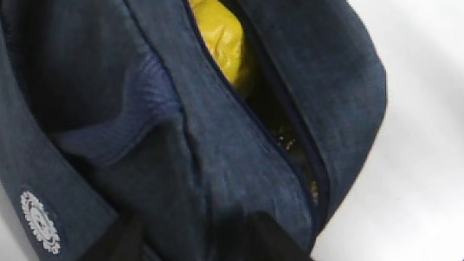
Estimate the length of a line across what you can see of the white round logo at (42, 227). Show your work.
Actual size ≈ 3.5 cm
Edges: (22, 192), (57, 253)
Size in the image = √((57 − 22)² + (253 − 192)²) = 70 px
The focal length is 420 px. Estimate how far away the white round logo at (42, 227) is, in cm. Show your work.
Depth = focal length × actual size ÷ size in the image = 420 × 3.5 ÷ 70 = 21.0 cm
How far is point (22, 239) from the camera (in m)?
0.267
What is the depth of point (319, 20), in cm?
19.6
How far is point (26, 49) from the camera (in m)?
0.195
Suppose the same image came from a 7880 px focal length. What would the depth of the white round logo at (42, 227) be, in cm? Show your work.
Depth = focal length × actual size ÷ size in the image = 7880 × 3.5 ÷ 70 = 394.0 cm
